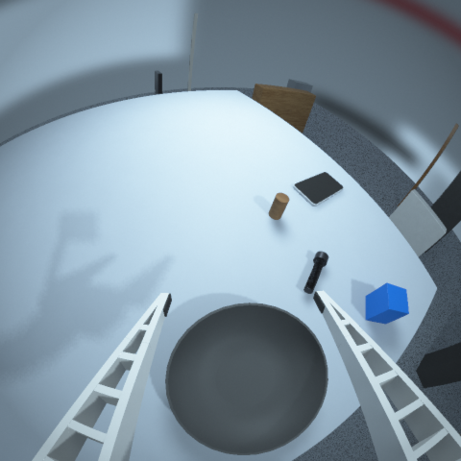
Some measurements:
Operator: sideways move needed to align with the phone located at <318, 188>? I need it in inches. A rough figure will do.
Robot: Roughly 8 inches right.
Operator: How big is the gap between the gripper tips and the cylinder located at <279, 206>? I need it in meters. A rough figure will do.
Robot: Roughly 0.27 meters.
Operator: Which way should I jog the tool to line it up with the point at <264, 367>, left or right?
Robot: Right, no doubt.
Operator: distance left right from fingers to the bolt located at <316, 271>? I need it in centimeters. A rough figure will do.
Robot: Looks like 13 centimeters right.
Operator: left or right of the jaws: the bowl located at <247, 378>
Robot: Right.
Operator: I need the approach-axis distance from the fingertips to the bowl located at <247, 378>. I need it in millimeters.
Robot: That'd be 40 millimeters.
